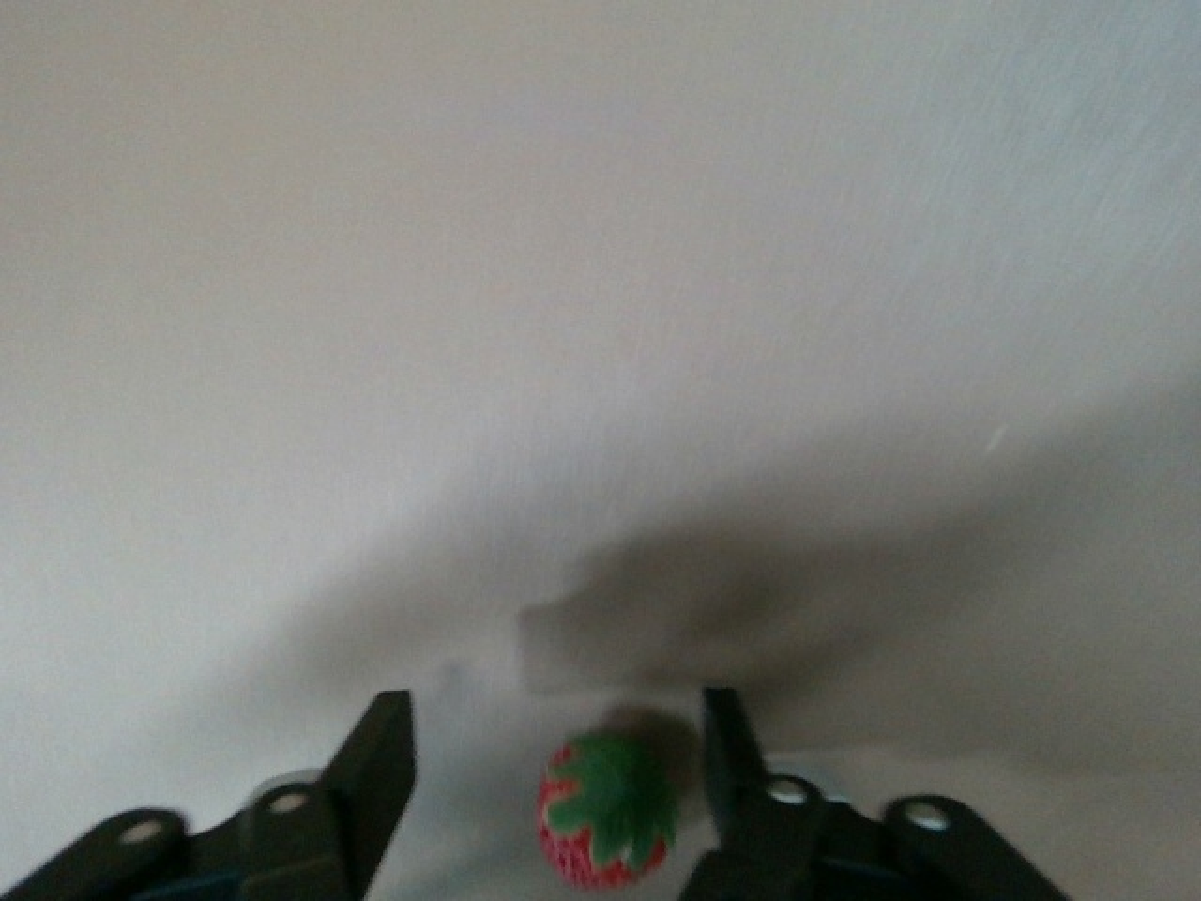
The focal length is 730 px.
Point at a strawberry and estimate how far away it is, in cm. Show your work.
Pixel: (607, 798)
Edge pixels: (539, 810), (676, 810)
Span in the image = 676 - 539 = 137 px
True span: about 2.9 cm
Depth = focal length * true span / span in the image = 730 * 2.9 / 137 = 15.5 cm
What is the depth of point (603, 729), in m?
0.17
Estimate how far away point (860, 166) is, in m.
0.13
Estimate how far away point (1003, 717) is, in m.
0.14
